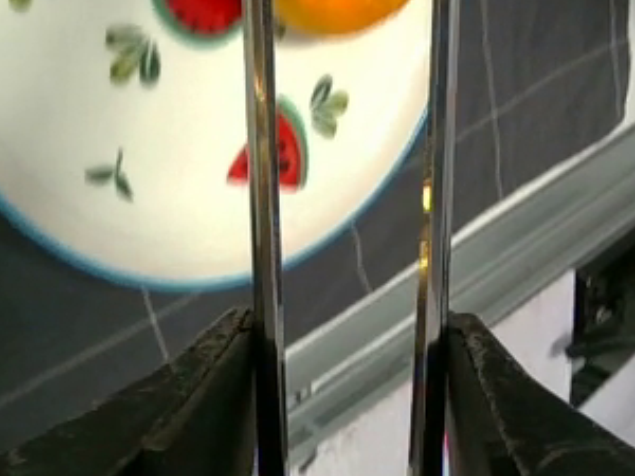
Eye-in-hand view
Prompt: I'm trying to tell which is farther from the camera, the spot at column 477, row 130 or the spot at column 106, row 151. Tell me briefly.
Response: The spot at column 477, row 130.

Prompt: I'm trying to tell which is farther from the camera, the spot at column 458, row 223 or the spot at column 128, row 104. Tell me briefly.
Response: The spot at column 458, row 223.

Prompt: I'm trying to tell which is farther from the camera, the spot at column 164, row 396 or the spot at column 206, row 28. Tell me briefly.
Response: The spot at column 206, row 28.

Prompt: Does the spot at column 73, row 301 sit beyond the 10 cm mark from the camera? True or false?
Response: true

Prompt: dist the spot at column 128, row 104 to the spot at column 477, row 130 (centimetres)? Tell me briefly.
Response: Looks like 18.5 cm.

